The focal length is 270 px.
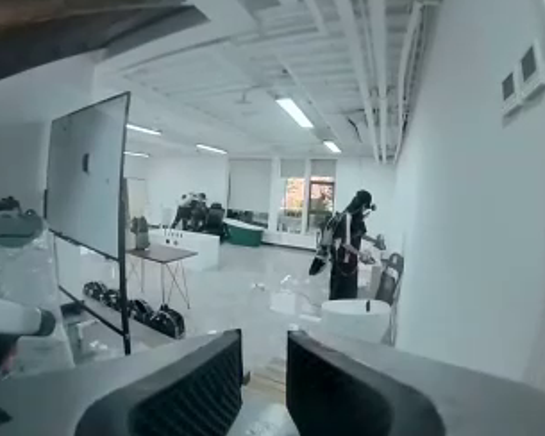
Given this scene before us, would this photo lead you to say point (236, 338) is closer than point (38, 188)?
Yes

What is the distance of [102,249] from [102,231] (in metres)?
0.105

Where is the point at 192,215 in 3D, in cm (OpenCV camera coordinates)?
(-145.3, -3.9, 474.8)

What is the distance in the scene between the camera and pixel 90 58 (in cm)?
198.3

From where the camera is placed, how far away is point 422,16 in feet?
4.132

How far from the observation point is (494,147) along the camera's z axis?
581 mm

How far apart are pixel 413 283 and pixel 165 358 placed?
2229 mm

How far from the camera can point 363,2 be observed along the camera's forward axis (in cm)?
115.7

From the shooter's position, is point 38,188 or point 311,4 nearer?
point 311,4

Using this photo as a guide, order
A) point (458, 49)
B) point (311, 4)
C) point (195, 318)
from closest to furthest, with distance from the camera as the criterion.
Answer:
point (458, 49) < point (311, 4) < point (195, 318)

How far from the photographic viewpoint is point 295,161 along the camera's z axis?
174.61 inches

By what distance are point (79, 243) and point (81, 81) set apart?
1562 mm

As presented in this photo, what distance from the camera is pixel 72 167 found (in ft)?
5.015

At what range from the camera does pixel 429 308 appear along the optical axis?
1236 mm

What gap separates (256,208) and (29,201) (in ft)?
11.314

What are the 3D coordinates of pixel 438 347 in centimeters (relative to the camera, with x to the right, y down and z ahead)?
(65.1, 51.1, 92.4)

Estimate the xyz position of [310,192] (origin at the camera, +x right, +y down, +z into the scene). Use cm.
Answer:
(62.9, -42.8, 446.7)

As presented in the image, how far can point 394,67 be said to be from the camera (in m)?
1.911

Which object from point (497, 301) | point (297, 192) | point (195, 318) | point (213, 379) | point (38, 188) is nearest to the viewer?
point (213, 379)

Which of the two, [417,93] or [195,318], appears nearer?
[417,93]

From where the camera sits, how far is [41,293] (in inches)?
31.32

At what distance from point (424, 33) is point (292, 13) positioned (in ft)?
2.858

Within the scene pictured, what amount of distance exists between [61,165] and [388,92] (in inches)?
114.36
